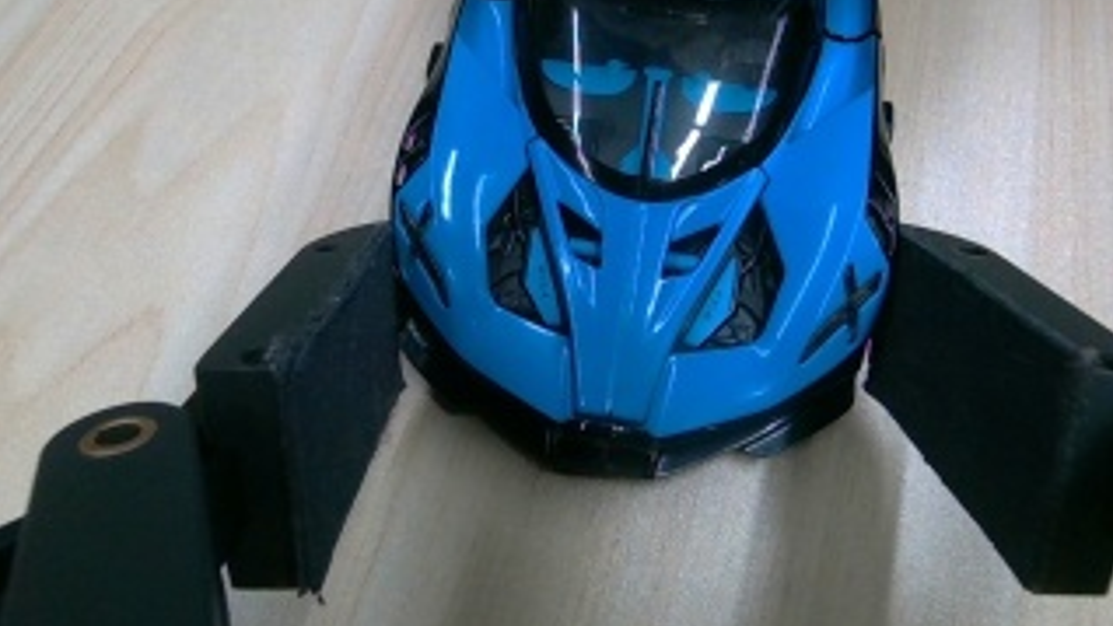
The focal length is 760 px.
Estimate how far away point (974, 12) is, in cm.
14.3
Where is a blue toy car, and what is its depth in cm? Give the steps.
Pixel: (645, 201)
Edge pixels: (396, 167), (889, 251)
Apparent size = sqrt((889 - 396)^2 + (251 - 167)^2) = 500 px
Actual size ≈ 5.8 cm
Depth = focal length * actual size / apparent size = 760 * 5.8 / 500 = 8.8 cm
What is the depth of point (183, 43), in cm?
14.2
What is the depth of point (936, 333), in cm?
7.8
